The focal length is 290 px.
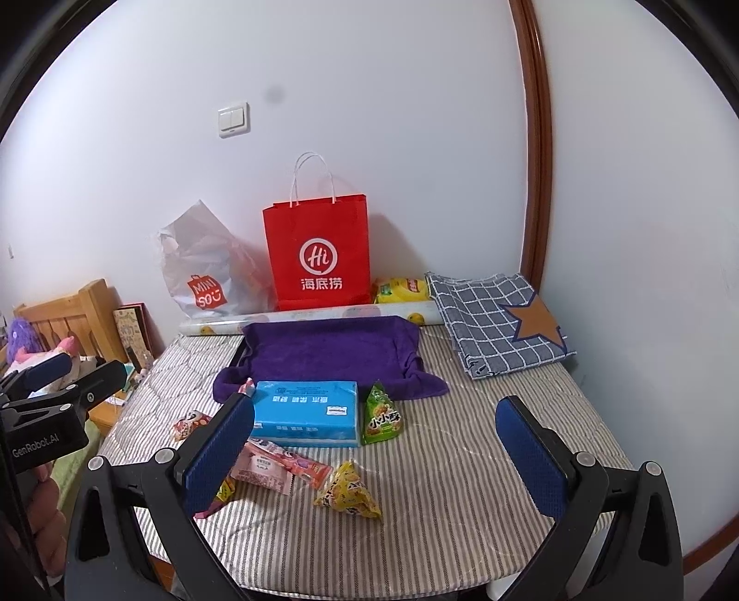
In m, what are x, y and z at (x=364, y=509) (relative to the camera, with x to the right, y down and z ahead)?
(-0.012, 0.211, 0.257)

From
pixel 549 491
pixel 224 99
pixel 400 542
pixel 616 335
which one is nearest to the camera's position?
pixel 549 491

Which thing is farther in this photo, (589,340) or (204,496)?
(589,340)

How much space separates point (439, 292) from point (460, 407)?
0.267 metres

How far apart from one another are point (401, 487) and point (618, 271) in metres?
0.552

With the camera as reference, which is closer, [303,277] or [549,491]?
[549,491]

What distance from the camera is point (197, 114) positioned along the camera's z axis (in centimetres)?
51.2

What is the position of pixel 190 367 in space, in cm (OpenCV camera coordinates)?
(-40.0, 11.4, 51.5)

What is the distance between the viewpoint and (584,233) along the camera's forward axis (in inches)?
19.86

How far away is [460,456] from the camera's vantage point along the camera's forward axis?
0.341 metres

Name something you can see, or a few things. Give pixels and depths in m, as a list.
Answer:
- green packet (381, 414): 0.374 m
- yellow triangular packet (349, 493): 0.251 m
- white plastic bag (208, 273): 0.555 m
- red paper bag (319, 254): 0.604 m
- striped bed (462, 463): 0.332 m
- long pink stick packet (291, 463): 0.310 m

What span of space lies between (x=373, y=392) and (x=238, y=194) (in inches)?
24.03

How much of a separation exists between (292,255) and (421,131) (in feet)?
1.443

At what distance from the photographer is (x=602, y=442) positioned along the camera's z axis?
31.1 cm

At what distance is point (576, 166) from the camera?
0.475 meters

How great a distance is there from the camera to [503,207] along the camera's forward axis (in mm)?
688

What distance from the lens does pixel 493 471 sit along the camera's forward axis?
31.3 centimetres

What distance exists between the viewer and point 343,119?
57.1 cm
